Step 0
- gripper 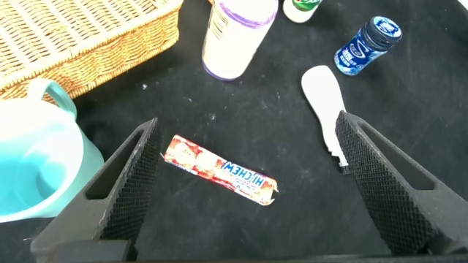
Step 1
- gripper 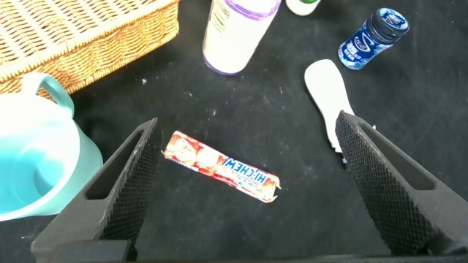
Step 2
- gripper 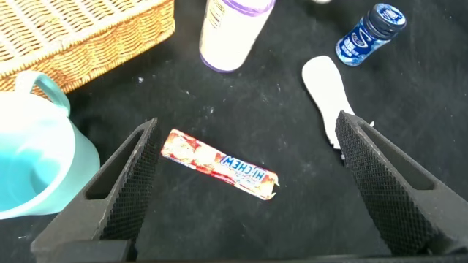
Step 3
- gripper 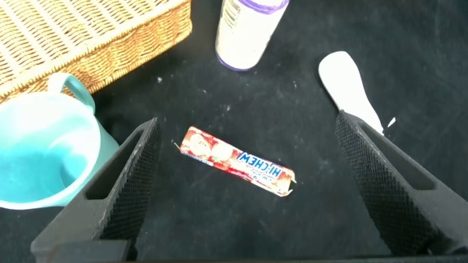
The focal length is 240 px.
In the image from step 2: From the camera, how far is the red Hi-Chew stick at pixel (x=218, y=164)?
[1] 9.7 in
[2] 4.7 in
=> [1]
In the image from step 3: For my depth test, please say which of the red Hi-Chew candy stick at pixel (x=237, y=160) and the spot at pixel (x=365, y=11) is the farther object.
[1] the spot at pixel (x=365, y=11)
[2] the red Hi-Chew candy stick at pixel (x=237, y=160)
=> [1]
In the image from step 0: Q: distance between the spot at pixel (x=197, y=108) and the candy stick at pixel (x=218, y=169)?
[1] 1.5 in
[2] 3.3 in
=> [2]
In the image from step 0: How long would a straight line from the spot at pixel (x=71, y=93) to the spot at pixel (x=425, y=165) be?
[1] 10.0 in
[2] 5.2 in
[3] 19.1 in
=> [3]
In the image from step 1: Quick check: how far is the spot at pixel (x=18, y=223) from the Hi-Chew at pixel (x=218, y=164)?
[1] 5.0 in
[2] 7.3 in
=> [2]
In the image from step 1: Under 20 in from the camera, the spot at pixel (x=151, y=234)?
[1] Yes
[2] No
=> [1]
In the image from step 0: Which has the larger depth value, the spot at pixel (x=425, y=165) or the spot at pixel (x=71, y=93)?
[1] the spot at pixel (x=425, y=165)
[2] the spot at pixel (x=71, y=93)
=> [1]
